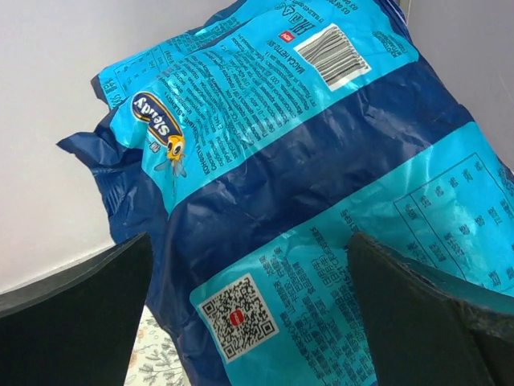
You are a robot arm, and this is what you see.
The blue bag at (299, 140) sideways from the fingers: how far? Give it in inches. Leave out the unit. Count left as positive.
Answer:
-0.8
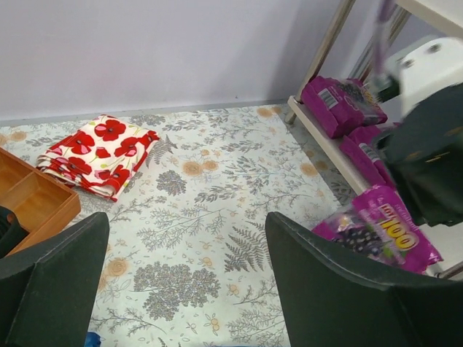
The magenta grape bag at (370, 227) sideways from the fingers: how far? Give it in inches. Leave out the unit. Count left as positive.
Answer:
-10.7
